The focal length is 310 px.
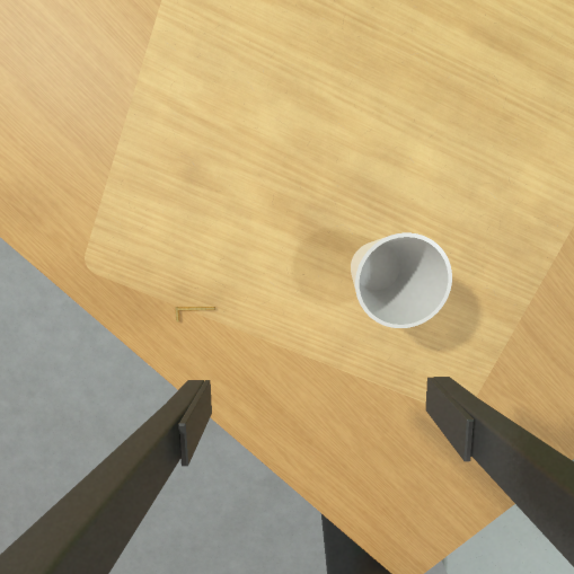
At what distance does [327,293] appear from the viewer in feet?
1.051

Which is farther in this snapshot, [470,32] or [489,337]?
[489,337]

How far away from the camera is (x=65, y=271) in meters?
0.321

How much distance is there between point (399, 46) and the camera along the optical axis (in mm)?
273

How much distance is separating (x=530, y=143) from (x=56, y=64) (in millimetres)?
441

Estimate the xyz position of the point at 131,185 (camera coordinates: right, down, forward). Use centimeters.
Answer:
(-14.8, -9.7, 30.2)

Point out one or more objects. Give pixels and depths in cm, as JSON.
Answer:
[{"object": "hex key", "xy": [191, 308], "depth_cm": 32.2}, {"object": "cup", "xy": [402, 279], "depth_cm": 30.2}]

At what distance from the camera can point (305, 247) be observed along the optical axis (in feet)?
1.021

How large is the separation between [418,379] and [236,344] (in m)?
0.201

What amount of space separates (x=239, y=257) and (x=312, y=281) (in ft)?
0.254

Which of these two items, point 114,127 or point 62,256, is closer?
point 114,127

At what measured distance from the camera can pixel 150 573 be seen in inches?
53.80

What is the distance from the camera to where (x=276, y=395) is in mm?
345

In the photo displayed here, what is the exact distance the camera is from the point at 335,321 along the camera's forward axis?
326mm

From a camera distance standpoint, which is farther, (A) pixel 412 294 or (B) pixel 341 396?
(B) pixel 341 396

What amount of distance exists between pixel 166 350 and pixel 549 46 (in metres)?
0.465

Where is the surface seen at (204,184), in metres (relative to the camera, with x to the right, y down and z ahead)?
(-0.078, -0.098, 0.301)

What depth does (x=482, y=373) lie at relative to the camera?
0.335m
